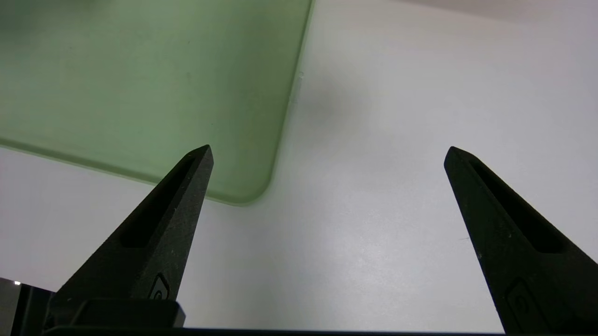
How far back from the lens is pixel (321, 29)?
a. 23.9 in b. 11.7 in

b.

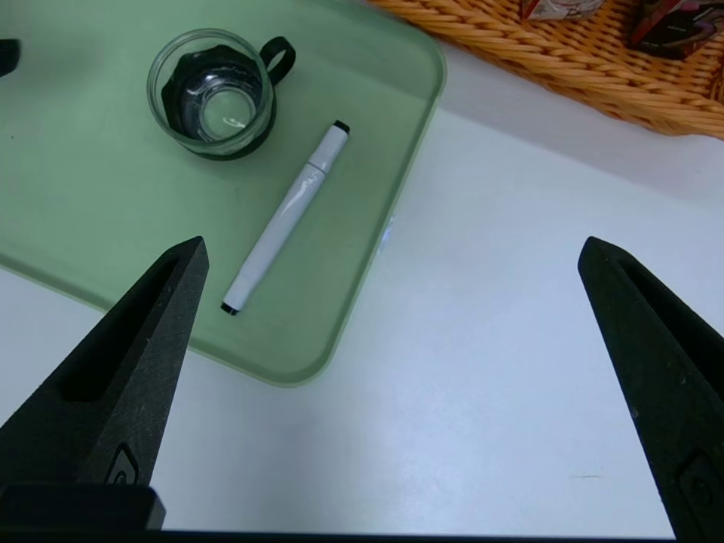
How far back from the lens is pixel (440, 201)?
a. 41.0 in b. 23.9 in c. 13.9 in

c.

